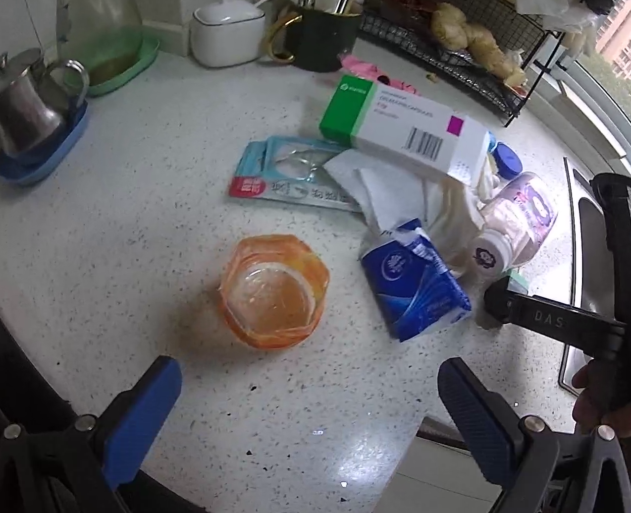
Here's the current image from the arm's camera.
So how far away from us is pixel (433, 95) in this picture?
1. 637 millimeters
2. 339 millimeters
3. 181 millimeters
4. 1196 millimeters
2.
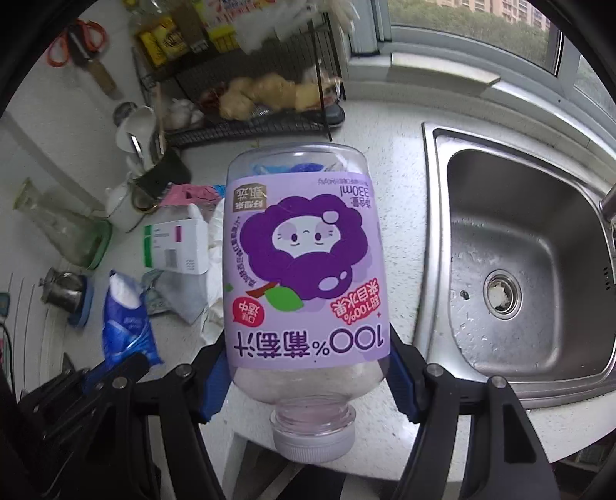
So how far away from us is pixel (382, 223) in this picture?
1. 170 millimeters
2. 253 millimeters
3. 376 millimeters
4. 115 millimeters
2.
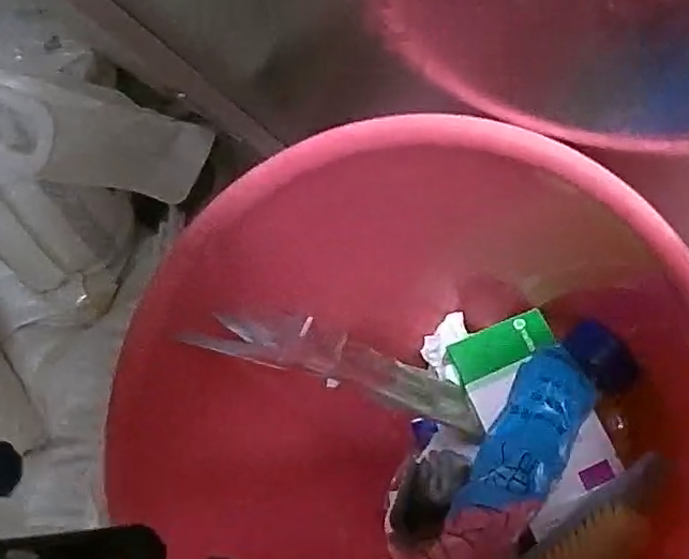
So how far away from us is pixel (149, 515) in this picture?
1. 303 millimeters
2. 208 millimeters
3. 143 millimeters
2.
